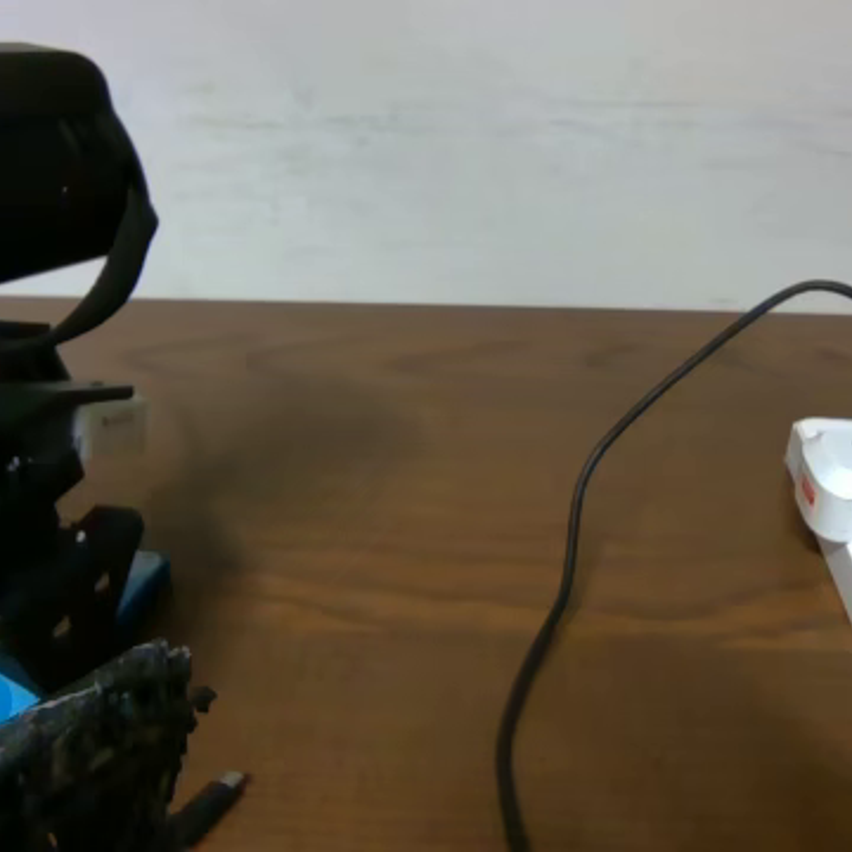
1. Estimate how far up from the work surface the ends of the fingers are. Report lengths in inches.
6.6
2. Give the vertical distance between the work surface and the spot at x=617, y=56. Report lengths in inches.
7.4
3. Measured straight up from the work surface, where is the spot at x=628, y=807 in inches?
0.0
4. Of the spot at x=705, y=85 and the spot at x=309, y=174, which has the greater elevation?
spot at x=705, y=85
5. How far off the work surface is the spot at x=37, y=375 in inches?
4.0
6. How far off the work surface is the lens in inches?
9.7
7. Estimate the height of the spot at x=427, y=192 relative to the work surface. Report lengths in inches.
3.6
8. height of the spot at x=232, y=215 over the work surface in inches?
2.8
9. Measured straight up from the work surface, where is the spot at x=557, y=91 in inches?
6.5
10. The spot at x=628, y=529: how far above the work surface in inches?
0.0
